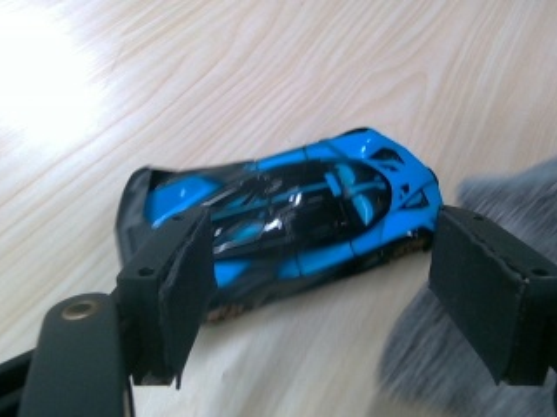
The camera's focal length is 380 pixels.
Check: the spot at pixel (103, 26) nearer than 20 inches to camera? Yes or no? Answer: Yes
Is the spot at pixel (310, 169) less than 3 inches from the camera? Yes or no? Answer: No
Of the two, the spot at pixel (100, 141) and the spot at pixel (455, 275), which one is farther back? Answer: The spot at pixel (100, 141)
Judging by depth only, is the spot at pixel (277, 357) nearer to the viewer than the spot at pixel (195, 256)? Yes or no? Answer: No
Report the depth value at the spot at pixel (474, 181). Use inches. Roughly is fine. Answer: 8 inches
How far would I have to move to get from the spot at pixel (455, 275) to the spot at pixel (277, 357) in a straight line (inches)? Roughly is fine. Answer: 4 inches
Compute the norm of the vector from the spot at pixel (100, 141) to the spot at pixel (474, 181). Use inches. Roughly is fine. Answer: 8 inches
